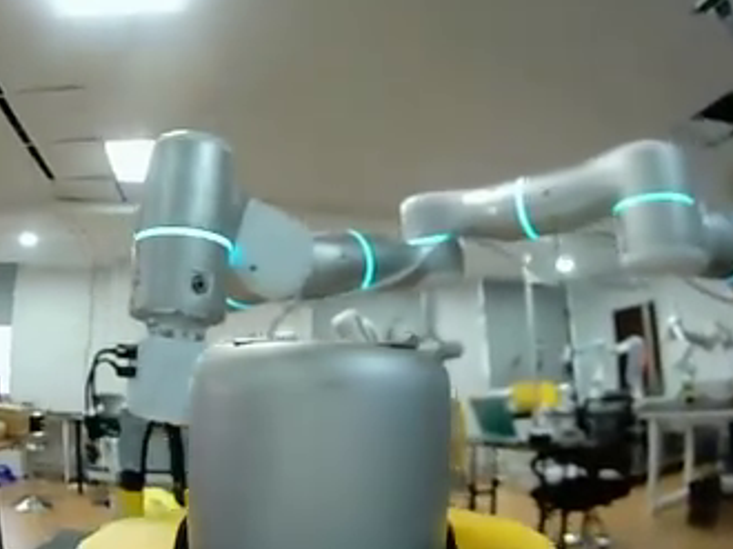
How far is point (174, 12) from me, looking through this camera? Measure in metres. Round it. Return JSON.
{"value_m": 1.8}

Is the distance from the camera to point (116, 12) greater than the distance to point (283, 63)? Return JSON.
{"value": false}

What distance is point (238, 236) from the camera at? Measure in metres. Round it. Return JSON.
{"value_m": 0.5}

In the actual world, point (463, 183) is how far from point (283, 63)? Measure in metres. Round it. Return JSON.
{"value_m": 2.0}

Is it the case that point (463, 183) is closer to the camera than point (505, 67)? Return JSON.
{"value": false}

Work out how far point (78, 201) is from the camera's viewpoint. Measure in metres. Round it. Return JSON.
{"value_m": 3.5}

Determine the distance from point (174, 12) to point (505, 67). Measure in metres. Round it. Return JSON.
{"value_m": 1.7}

